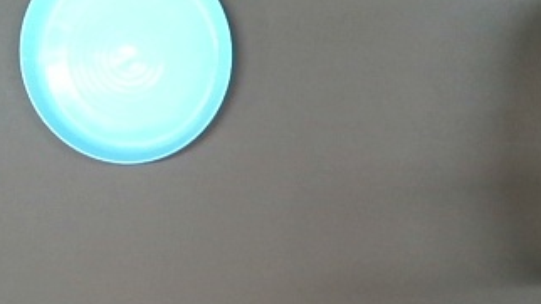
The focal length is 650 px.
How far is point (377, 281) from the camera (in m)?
0.611
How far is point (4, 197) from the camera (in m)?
0.609
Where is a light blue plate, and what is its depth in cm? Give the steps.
Position in the image: (125, 26)
Opposite edges: (21, 53), (231, 53)
Size in the image = 231 - 21 = 210 px
Physical size ≈ 18.3 cm
Distance = focal length · physical size / size in the image = 650 · 18.3 / 210 = 56.6 cm
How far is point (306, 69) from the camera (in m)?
0.575
